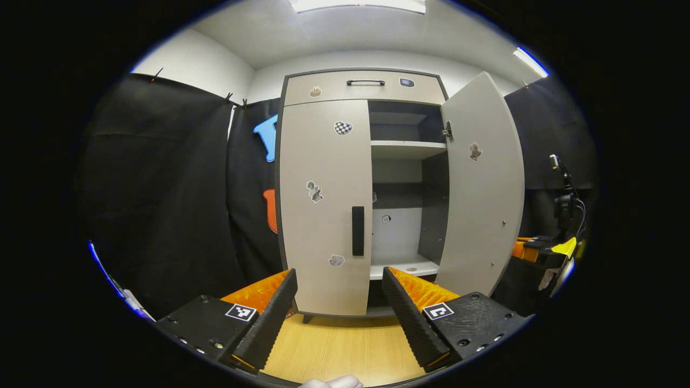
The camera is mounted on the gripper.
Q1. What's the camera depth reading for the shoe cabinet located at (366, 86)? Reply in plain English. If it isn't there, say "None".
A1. The camera is 41 centimeters from the shoe cabinet located at (366, 86).

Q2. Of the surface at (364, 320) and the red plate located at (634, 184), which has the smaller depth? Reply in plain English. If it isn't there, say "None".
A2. None

